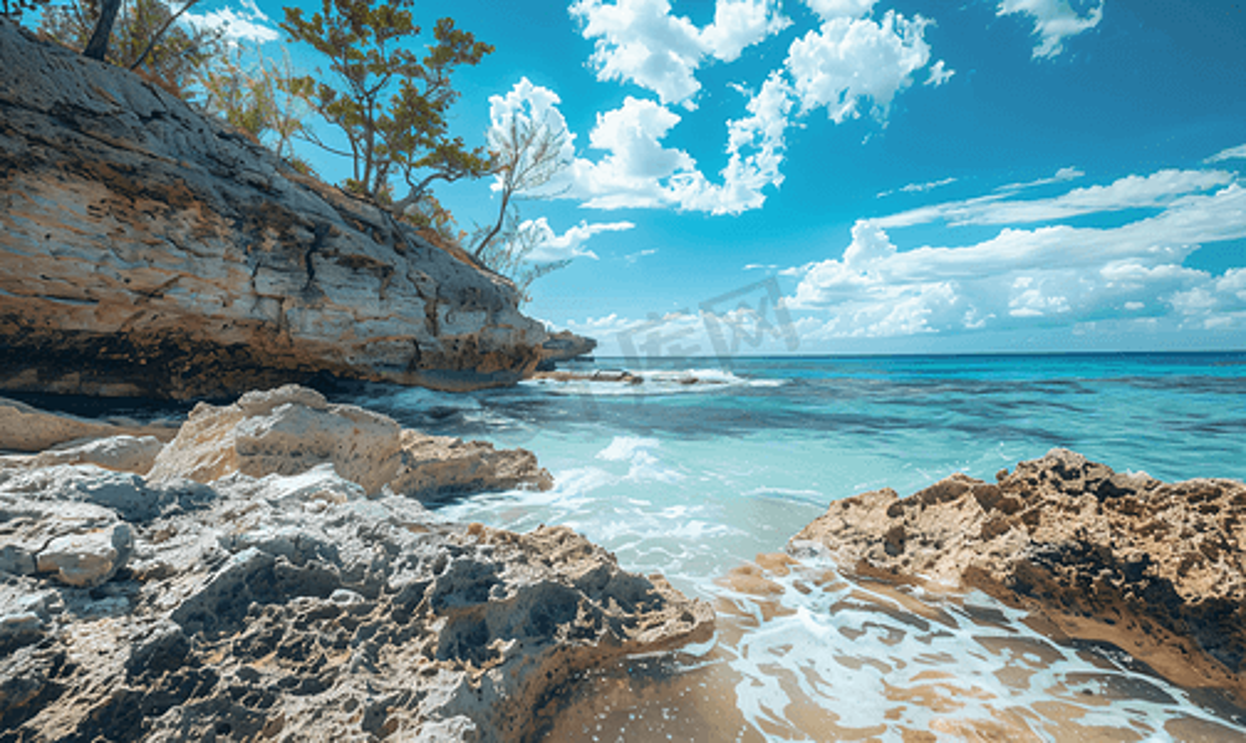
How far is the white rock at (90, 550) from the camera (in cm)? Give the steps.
Opposite edges: (37, 570), (132, 546)
Actual size ≈ 35.5 cm
Apparent size = sqrt((132 - 37)^2 + (570 - 546)^2) = 98 px
Focal length ≈ 450 px
Depth = focal length * actual size / apparent size = 450 * 35.5 / 98 = 163.0 cm
